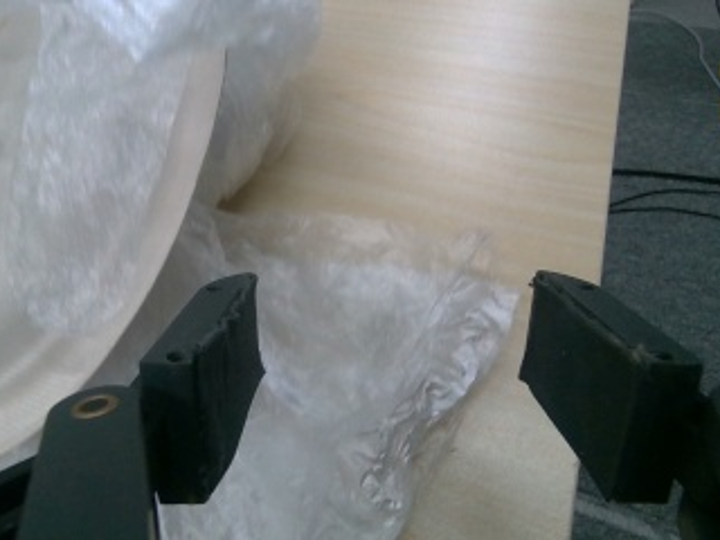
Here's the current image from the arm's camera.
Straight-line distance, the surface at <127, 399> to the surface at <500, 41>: 266 millimeters.
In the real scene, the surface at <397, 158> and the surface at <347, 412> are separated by 116 millimeters, point to point.
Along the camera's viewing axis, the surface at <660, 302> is 1025 millimeters out.
